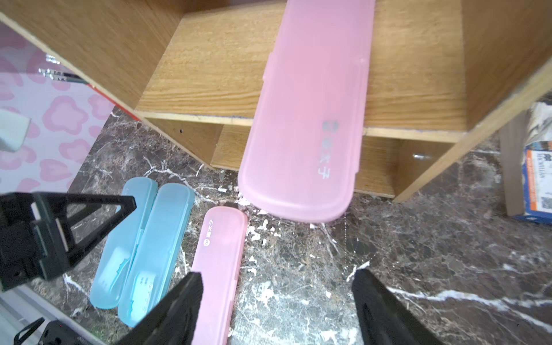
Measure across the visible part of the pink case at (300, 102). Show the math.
True span ≈ 7.5 cm
Edge pixels: (260, 93), (363, 116)
Span in the image = √((363 - 260)² + (116 - 93)²) = 106 px
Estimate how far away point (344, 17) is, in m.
0.153
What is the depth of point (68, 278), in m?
0.384
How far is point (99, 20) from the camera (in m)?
0.181
